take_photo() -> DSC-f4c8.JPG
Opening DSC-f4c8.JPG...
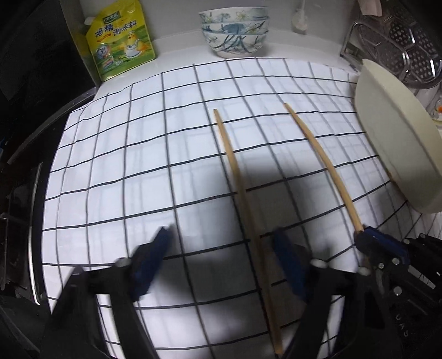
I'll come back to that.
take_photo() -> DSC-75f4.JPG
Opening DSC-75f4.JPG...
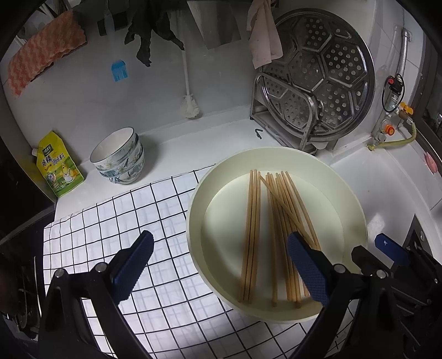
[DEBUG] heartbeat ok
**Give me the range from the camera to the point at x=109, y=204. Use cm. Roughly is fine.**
Approx. 31 cm.

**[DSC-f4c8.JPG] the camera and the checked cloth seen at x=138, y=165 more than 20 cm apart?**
Nope.

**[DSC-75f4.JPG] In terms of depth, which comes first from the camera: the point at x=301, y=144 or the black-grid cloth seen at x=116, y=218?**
The black-grid cloth seen at x=116, y=218.

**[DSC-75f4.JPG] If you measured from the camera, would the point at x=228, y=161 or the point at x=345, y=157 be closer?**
The point at x=228, y=161.

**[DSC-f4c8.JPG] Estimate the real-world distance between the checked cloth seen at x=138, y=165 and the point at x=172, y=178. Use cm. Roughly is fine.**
Approx. 4 cm.

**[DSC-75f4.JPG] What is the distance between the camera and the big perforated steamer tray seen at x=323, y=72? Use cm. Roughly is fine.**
Approx. 23 cm.

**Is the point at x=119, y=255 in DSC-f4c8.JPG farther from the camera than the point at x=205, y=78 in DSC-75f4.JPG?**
Nope.

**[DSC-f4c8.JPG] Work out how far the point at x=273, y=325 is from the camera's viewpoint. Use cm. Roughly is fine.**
Approx. 9 cm.

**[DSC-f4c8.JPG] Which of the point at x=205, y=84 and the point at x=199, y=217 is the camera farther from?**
The point at x=205, y=84.

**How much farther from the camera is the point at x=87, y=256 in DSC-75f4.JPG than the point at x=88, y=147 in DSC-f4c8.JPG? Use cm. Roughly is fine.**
9 cm.

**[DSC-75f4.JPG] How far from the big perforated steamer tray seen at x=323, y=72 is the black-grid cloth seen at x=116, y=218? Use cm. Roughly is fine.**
Approx. 51 cm.

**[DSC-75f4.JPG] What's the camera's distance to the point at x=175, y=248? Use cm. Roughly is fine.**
Approx. 27 cm.

